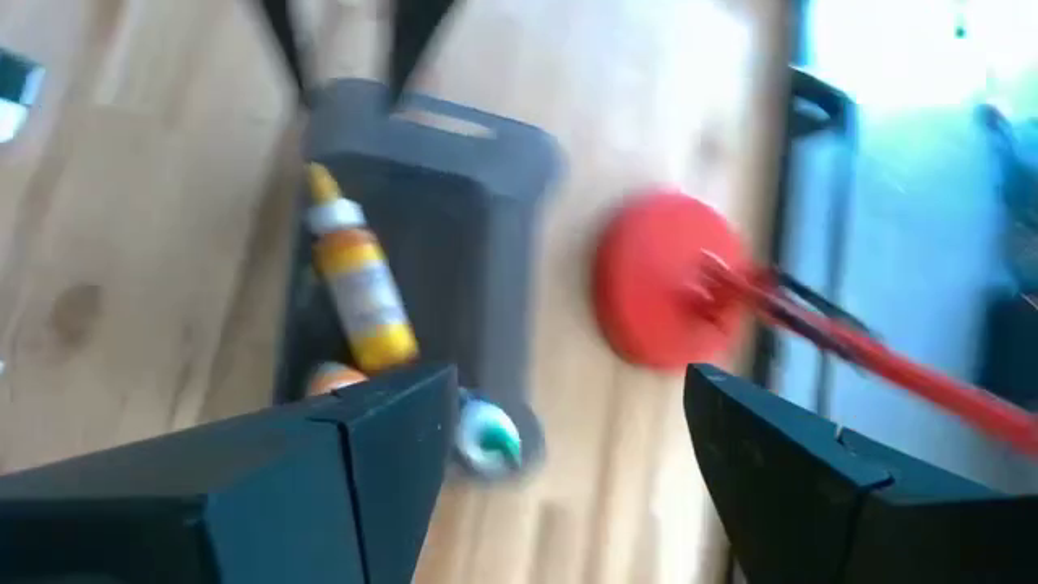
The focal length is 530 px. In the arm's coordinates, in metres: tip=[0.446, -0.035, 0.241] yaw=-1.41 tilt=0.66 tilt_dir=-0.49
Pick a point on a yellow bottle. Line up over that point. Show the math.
Yellow bottle: at (347, 252)
Spot straight below the gripper: (379, 374)
Error right in the picture ≈ -0.028 m
Error up in the picture ≈ 0.067 m
Picture right, in the arm's axes = (cos(yaw), sin(yaw)) = (cos(-1.41), sin(-1.41)) = (0.160, -0.987)
Picture up, in the arm's axes = (-sin(yaw), cos(yaw)) = (0.987, 0.160)
Move = error right × picture right + error up × picture up = -0.028 × (0.160, -0.987) + 0.067 × (0.987, 0.160) = (0.062, 0.038) m
Target = tip + move = (0.446, -0.035) + (0.062, 0.038) = (0.508, 0.003) m
Length of the move = √(0.062² + 0.038²) = 0.073 m
Already lined up (within 0.02 m)? 0.073 ≥ 0.02, so no
